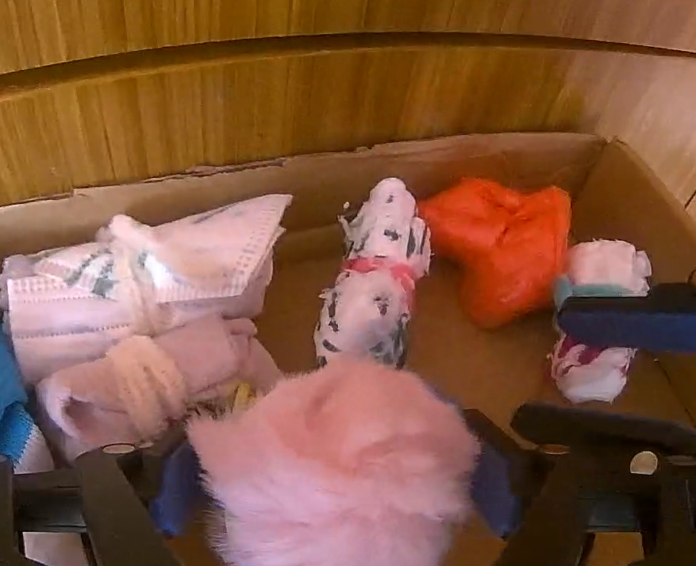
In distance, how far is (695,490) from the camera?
0.081 m

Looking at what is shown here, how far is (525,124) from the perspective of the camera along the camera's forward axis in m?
0.203

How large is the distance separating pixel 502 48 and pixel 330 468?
0.436 feet

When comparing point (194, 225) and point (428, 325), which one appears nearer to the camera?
point (194, 225)

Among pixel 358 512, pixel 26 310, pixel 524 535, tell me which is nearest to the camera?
pixel 524 535

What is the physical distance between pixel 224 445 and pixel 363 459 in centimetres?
2.8

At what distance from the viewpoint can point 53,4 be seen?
4.40 inches

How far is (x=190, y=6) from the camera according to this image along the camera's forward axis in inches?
4.98

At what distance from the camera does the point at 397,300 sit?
172mm

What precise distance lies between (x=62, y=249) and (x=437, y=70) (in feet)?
0.399

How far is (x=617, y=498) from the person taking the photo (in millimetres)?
84

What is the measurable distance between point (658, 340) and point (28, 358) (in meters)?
0.170

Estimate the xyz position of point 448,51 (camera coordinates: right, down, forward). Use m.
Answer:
(0.030, -0.068, 0.164)

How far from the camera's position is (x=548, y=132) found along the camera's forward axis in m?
0.209

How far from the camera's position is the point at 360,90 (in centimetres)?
16.6

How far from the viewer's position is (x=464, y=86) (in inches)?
6.99

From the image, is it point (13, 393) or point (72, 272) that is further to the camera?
point (72, 272)

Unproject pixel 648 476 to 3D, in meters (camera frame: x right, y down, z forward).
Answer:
(0.050, 0.032, 0.087)

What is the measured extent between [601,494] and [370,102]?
12.8cm

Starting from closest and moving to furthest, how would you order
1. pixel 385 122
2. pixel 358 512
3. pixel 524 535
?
1. pixel 524 535
2. pixel 358 512
3. pixel 385 122

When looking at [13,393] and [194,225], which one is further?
[194,225]

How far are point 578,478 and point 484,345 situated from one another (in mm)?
108

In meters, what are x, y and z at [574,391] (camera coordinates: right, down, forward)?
(0.074, 0.036, 0.182)
